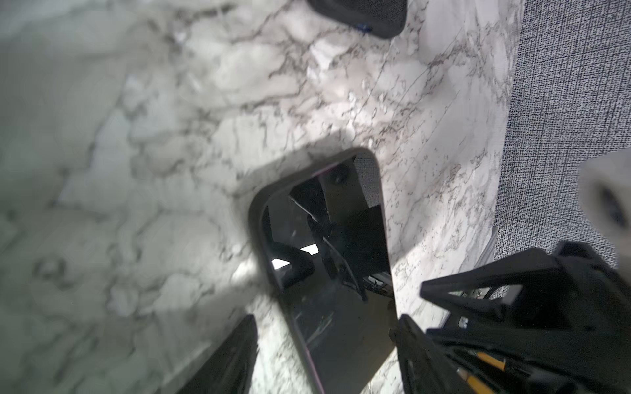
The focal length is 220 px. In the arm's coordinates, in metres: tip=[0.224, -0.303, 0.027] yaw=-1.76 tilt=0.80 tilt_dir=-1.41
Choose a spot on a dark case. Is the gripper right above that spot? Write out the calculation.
Dark case: pixel (256, 222)
Going straight down, the gripper lands at: (299, 311)
Error right in the picture ≈ -0.018 m
Error up in the picture ≈ 0.045 m
Picture right, in the arm's axes = (cos(yaw), sin(yaw)) = (cos(-1.76), sin(-1.76)) = (-0.188, -0.982)
Picture up, in the arm's axes = (-sin(yaw), cos(yaw)) = (0.982, -0.188)
Move = error right × picture right + error up × picture up = -0.018 × (-0.188, -0.982) + 0.045 × (0.982, -0.188) = (0.048, 0.009) m
Goal = tip + move = (0.224, -0.303) + (0.048, 0.009) = (0.272, -0.294) m
Distance to move = √(0.048² + 0.009²) = 0.049 m
Lined up (within 0.02 m)? 0.049 ≥ 0.02, so no
